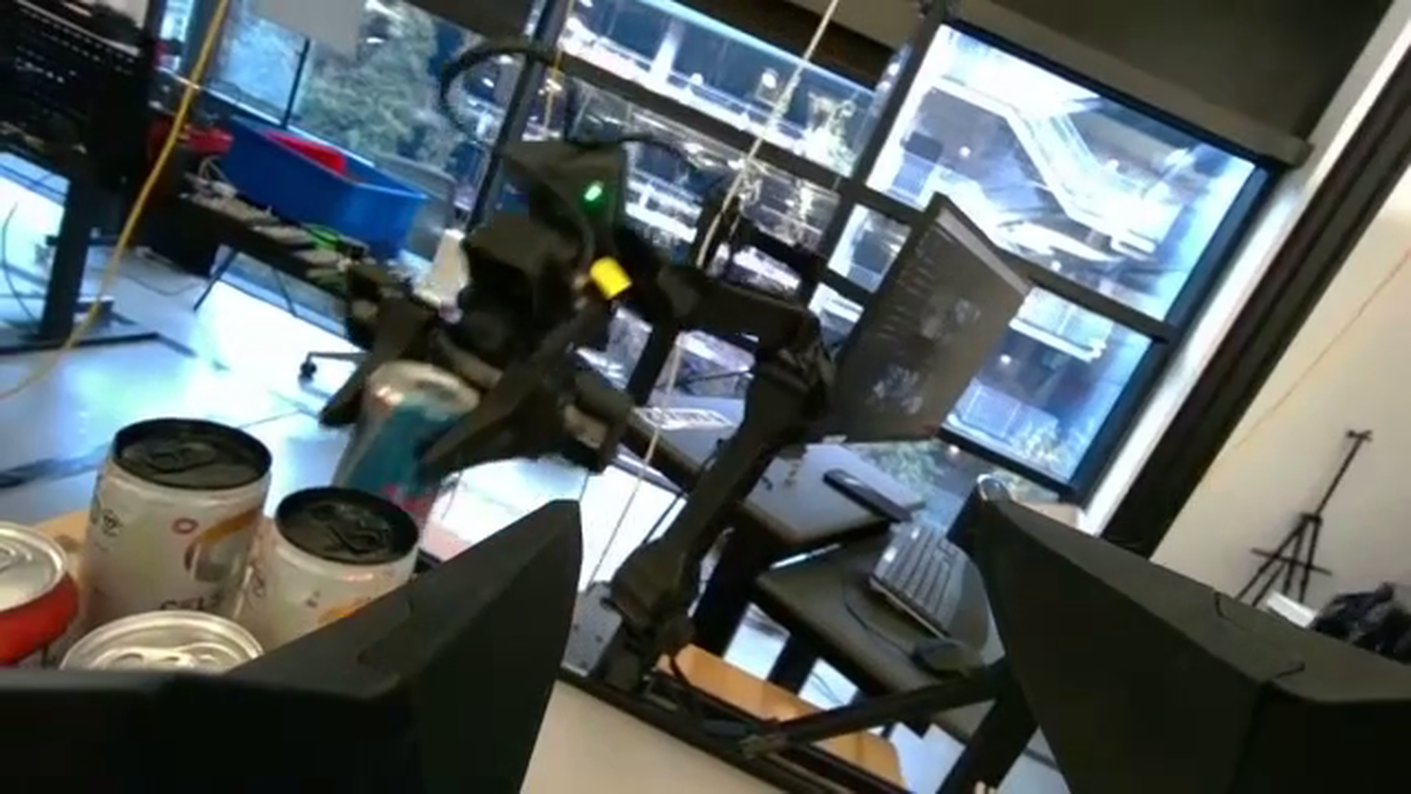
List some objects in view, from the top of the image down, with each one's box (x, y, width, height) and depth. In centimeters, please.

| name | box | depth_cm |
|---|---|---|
| blue plastic bin | [220, 119, 206, 141] | 234.0 |
| black desk | [0, 128, 157, 227] | 266.7 |
| black desk | [168, 192, 174, 104] | 206.4 |
| black computer monitor | [820, 194, 207, 247] | 112.5 |
| white can | [82, 419, 189, 212] | 26.8 |
| black tripod | [1237, 430, 134, 174] | 319.9 |
| white can | [238, 487, 181, 161] | 27.0 |
| red can | [0, 523, 79, 145] | 24.0 |
| computer keyboard | [873, 529, 90, 104] | 125.3 |
| black desk | [756, 538, 280, 256] | 104.4 |
| silver can | [60, 611, 202, 62] | 23.8 |
| black computer mouse | [911, 637, 72, 40] | 100.0 |

